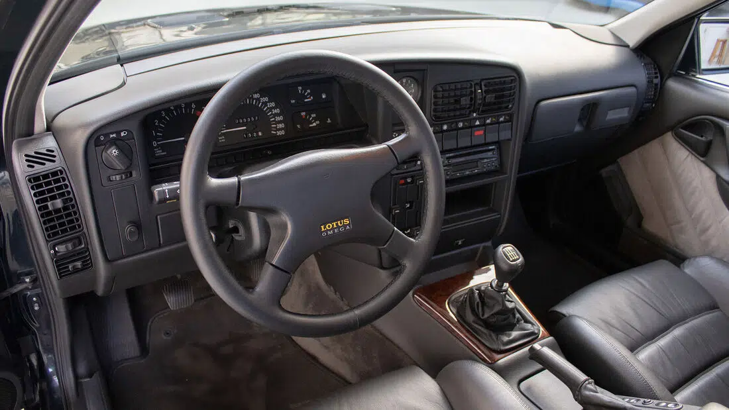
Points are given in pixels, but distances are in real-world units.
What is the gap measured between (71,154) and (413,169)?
0.85 meters

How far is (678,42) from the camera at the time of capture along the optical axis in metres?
2.08

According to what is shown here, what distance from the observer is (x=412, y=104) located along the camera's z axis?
1.18 metres

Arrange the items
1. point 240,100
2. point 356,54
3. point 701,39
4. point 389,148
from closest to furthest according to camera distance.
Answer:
1. point 240,100
2. point 389,148
3. point 356,54
4. point 701,39

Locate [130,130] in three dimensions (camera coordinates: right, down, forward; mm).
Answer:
(-518, -166, 1197)

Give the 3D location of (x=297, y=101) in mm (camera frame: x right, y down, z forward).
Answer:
(-177, -272, 1418)

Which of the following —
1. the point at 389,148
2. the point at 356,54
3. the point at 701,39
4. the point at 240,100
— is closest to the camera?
the point at 240,100

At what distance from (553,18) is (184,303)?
1.87 meters

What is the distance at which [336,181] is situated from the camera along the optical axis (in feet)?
3.62

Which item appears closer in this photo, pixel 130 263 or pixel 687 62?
pixel 130 263

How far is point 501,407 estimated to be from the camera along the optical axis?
1.17 metres

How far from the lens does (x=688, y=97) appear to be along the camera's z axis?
2.06m

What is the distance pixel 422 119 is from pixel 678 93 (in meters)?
1.44

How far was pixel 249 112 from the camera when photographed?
4.44 feet

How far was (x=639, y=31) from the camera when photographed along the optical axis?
2.11 metres

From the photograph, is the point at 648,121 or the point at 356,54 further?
the point at 648,121

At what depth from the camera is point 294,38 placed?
1.59m

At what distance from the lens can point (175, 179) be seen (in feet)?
4.47

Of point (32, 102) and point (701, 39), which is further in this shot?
point (701, 39)

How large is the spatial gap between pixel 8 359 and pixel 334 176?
101cm

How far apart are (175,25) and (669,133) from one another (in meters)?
1.88

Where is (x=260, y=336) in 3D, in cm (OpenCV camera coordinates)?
(-39, 49, 200)

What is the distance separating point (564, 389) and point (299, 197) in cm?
81
